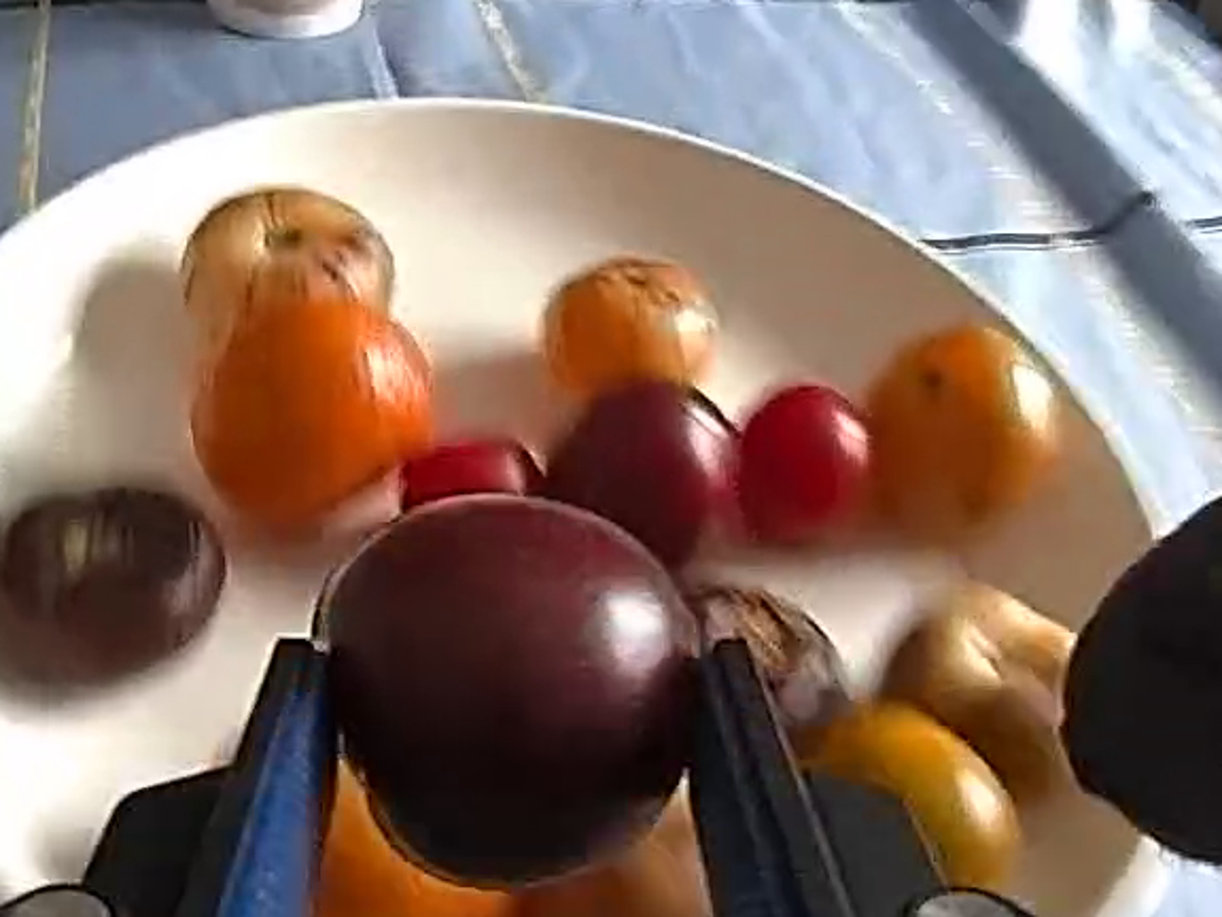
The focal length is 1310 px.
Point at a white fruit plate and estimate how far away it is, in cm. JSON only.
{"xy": [49, 372], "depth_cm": 26.4}
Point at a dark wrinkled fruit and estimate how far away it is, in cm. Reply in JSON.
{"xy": [96, 584], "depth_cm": 21.1}
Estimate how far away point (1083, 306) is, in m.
0.38
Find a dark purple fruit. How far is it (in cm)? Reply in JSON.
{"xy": [508, 650], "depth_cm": 11.3}
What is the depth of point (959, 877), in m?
0.19
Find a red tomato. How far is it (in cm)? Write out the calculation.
Pixel: (802, 448)
Edges: (805, 385), (805, 542)
Size in pixels = 542 − 385 = 157 px
True size ≈ 3.2 cm
Distance = focal length × true size ÷ size in pixels = 1310 × 3.2 ÷ 157 = 26.7 cm
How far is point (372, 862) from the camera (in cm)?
16.4
